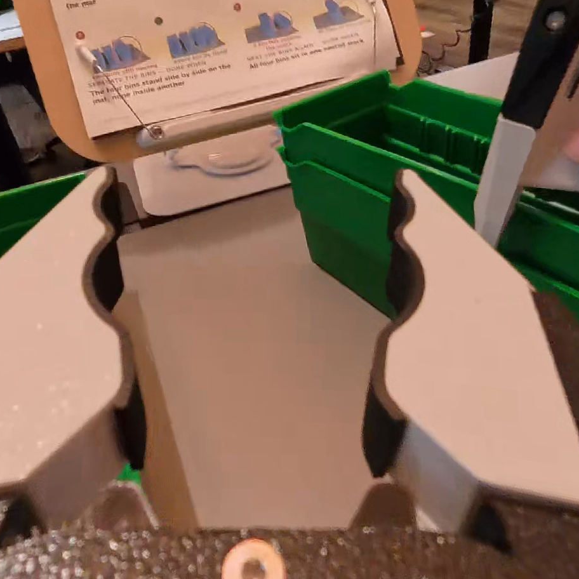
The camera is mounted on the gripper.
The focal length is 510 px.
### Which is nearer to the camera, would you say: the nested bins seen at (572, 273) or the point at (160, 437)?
nested bins seen at (572, 273)

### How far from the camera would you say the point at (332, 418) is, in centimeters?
30.6

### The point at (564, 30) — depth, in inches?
6.6

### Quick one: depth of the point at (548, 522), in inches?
2.5

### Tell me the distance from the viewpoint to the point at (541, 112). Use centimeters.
18.5

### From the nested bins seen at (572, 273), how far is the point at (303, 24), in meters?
0.323

